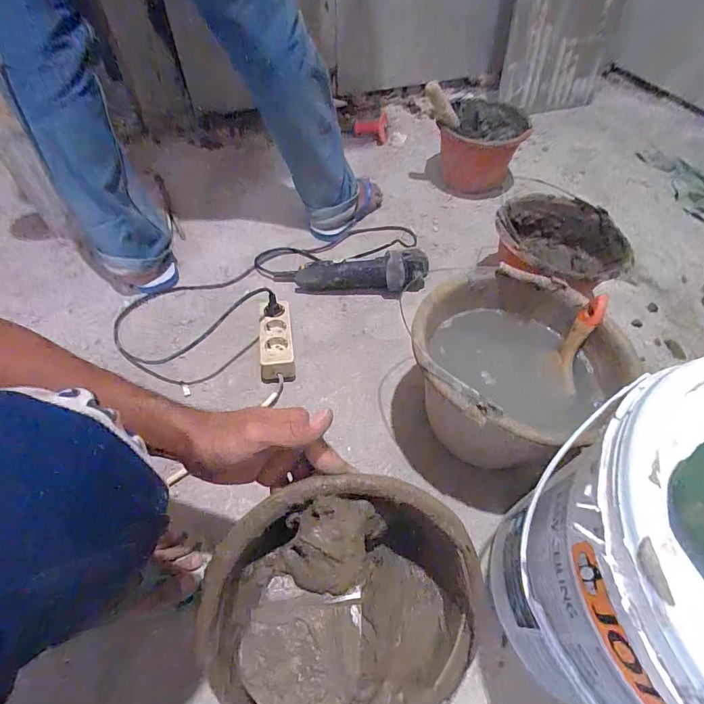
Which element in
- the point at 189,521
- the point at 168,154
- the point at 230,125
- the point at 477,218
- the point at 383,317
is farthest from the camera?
the point at 168,154

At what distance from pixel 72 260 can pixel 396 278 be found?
0.699 meters

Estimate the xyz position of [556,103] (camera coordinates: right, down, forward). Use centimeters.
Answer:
(74.4, -89.9, 140.3)

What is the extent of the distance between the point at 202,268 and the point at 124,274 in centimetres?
16.3

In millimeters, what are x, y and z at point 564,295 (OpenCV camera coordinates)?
(310, -81, 554)

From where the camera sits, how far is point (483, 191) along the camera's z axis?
3.415ft

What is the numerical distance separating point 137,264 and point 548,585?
0.827 m

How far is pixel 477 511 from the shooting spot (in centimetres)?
56.0

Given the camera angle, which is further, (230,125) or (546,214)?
(230,125)

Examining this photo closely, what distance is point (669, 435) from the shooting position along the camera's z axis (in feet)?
0.875

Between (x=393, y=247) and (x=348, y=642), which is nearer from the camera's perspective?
(x=348, y=642)

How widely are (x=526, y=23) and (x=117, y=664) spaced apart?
1772 millimetres

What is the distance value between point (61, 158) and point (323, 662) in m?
0.878

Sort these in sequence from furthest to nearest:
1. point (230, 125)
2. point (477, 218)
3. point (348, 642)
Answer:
point (230, 125), point (477, 218), point (348, 642)

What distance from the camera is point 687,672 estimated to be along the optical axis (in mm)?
193

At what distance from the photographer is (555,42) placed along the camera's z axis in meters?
1.261

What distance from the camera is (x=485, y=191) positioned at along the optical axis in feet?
3.415

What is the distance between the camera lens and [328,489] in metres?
0.332

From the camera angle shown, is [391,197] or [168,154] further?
[168,154]

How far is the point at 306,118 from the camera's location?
94.5 centimetres

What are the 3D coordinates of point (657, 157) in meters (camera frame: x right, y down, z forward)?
(0.973, -0.617, 1.212)

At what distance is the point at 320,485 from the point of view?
332 mm

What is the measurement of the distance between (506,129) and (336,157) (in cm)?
48.6
